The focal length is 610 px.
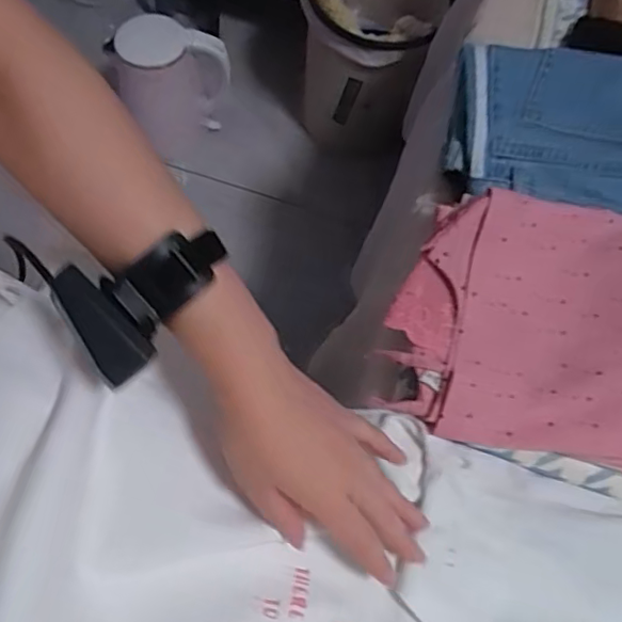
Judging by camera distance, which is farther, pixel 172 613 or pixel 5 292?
pixel 5 292

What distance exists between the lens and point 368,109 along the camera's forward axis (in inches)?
43.02

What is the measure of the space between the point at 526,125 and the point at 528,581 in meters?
0.37

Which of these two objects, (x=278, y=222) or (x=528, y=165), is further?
(x=278, y=222)

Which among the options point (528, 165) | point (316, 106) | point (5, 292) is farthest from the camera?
point (316, 106)

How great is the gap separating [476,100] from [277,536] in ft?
1.33

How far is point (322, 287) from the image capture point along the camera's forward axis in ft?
3.33

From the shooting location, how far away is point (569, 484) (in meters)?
0.46

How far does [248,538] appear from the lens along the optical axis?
0.41m

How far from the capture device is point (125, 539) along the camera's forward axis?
1.269ft

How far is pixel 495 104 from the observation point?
0.55 meters

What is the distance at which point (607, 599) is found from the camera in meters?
0.43

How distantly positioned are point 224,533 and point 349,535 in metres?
0.09

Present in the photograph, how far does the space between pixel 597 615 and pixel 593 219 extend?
11.05 inches

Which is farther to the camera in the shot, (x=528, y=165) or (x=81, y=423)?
(x=528, y=165)

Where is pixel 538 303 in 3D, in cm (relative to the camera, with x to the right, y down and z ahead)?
(16.5, -0.6, 45.8)

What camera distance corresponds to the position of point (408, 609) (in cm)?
41.8

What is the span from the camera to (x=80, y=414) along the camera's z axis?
0.39 m

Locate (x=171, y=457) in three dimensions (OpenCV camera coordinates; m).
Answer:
(-0.094, 0.096, 0.400)

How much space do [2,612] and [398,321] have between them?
32.1 centimetres

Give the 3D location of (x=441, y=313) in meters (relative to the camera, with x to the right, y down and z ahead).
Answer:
(0.095, 0.001, 0.461)

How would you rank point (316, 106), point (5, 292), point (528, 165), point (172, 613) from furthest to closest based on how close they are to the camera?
point (316, 106), point (528, 165), point (5, 292), point (172, 613)

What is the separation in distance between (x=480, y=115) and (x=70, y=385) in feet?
1.33
